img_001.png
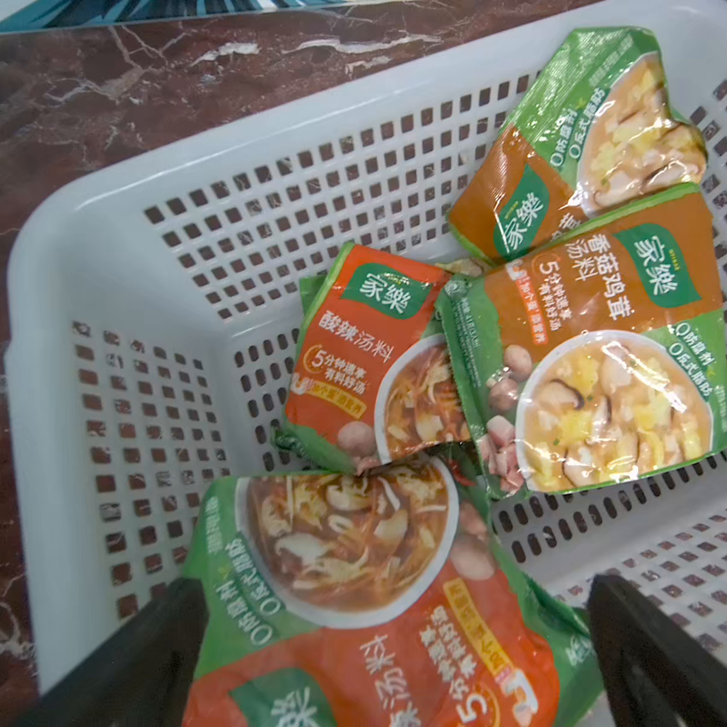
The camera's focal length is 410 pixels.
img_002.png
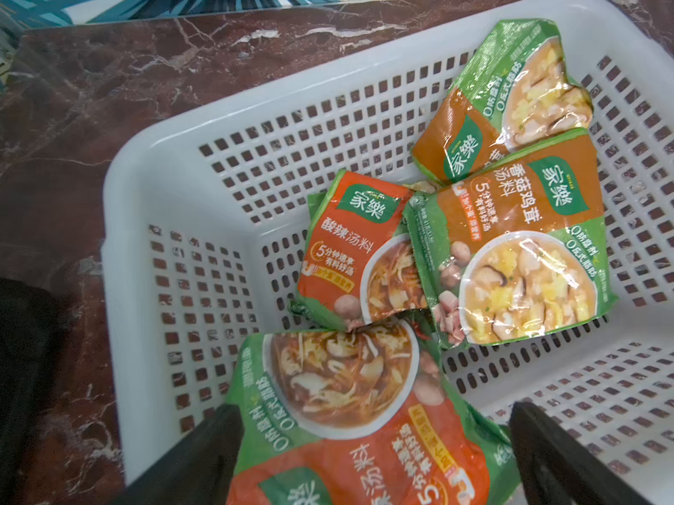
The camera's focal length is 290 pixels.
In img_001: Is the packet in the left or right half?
right
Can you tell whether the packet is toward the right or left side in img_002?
right
